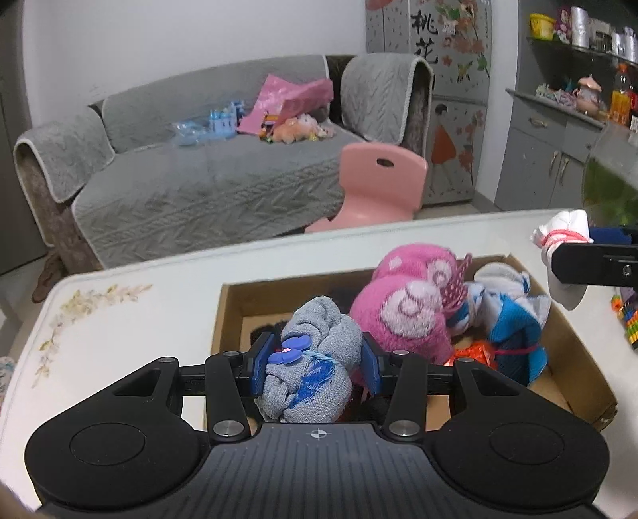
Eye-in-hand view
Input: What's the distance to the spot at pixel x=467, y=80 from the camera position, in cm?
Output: 105.3
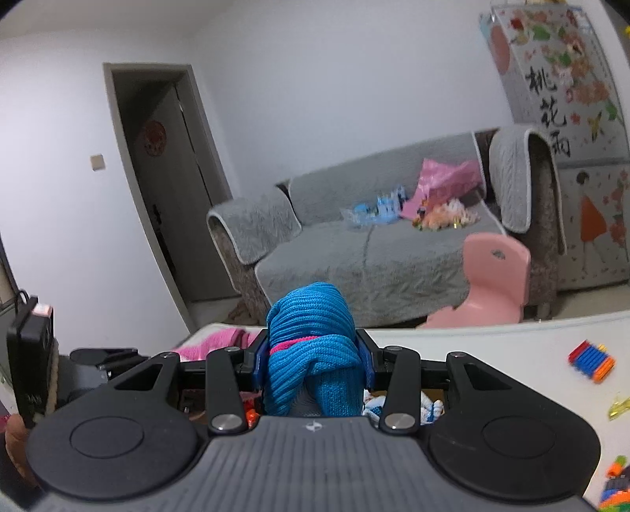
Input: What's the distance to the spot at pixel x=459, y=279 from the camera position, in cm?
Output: 97.2
